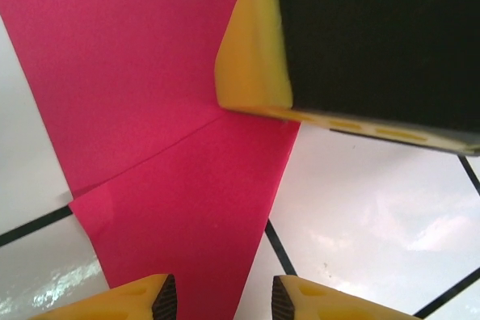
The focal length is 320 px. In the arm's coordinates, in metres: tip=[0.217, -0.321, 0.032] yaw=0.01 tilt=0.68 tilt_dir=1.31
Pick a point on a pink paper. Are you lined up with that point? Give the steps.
Pink paper: at (184, 215)
Spot straight below the gripper: (209, 278)
Offset right in the image ≈ -0.010 m
Offset up in the image ≈ 0.023 m
Image right, in the arm's axes = (cos(yaw), sin(yaw)) = (cos(0.01), sin(0.01)) = (1.000, 0.010)
Image up, in the arm's axes = (-sin(yaw), cos(yaw)) = (-0.010, 1.000)
Move = offset right × image right + offset up × image up = -0.010 × (1.000, 0.010) + 0.023 × (-0.010, 1.000) = (-0.010, 0.023) m
Target = tip + move = (0.217, -0.321) + (-0.010, 0.023) = (0.207, -0.298) m
Length of the move = √((-0.010)² + 0.023²) = 0.025 m
Lined up (within 0.02 m)? 0.025 ≥ 0.02, so no
